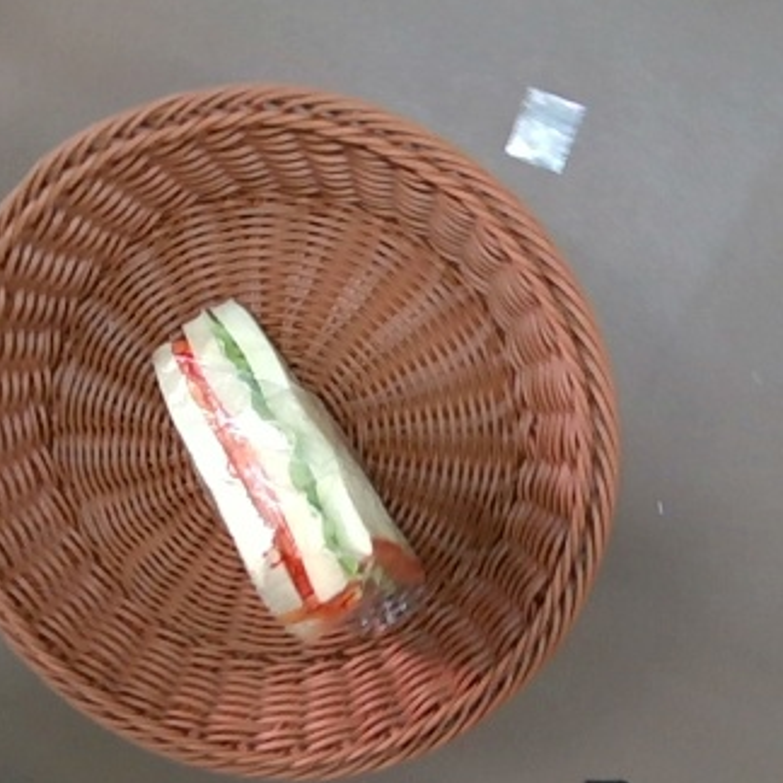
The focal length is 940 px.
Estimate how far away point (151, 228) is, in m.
0.42
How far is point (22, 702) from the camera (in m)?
0.49
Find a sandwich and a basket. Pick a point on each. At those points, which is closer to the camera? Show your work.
Sandwich: at (327, 559), depth ≈ 32.8 cm
Basket: at (419, 300), depth ≈ 41.2 cm
Compare the depths: 32.8 < 41.2
Closer to the camera: sandwich
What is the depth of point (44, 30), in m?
0.42
